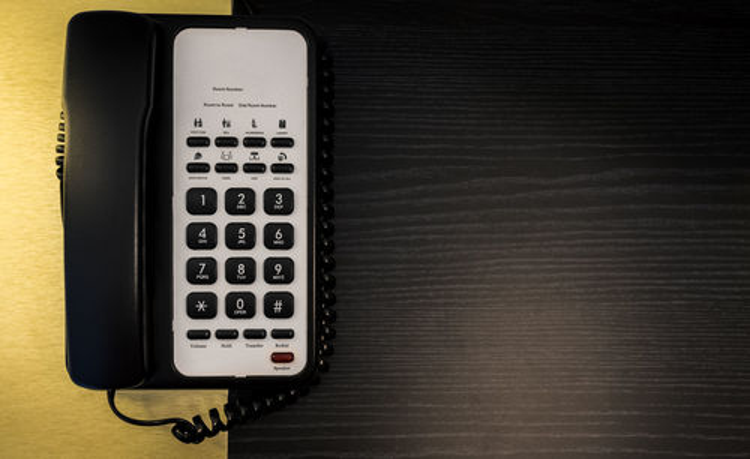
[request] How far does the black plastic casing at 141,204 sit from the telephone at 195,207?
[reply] 3.0 centimeters.
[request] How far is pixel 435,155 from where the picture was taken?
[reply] 48.3 centimeters.
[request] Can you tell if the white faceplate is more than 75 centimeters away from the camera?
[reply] No.
